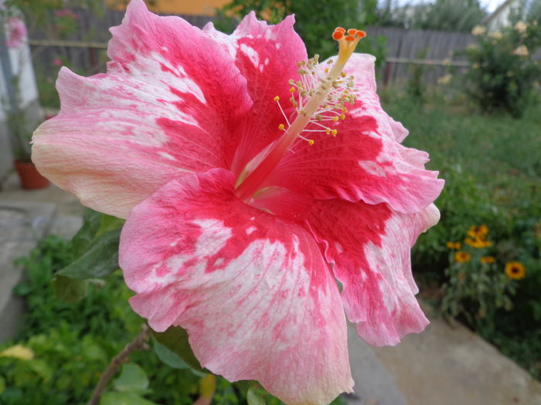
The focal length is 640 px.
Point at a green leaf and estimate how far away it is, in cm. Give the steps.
Pixel: (96, 258)
Endpoints: (70, 278), (120, 232)
Span in the image = √((120 - 70)² + (278 - 232)²) = 68 px
True span ≈ 2.9 cm
Distance = focal length · true span / span in the image = 640 · 2.9 / 68 = 27.3 cm
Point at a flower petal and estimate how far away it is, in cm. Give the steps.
Pixel: (365, 258)
Endpoints: (286, 190), (420, 330)
Span in the image = √((420 - 286)² + (330 - 190)²) = 194 px
True span ≈ 7.7 cm
Distance = focal length · true span / span in the image = 640 · 7.7 / 194 = 25.4 cm
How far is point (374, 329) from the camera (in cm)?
24.6
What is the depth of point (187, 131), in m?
0.250
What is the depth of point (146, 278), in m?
0.229
